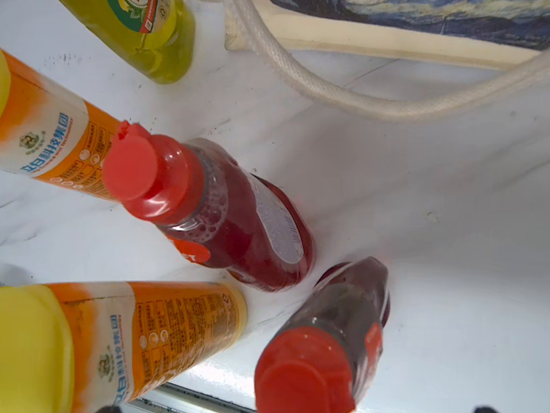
what depth is point column 501, row 355 at
=> Roughly 252 mm.
What's the range from the camera to point column 180, row 77?
=> It's about 373 mm away.
What's the distance to point column 437, row 4 from the camera position?
=> 207 mm, roughly.
depth from camera for point column 459, row 20
=> I'd say 215 mm.
How far is point column 180, row 77 to point column 470, row 308?
=> Best guess: 332 mm.
Please report the distance between the lens and point column 170, row 226.
=> Point column 170, row 226 sits about 139 mm away.
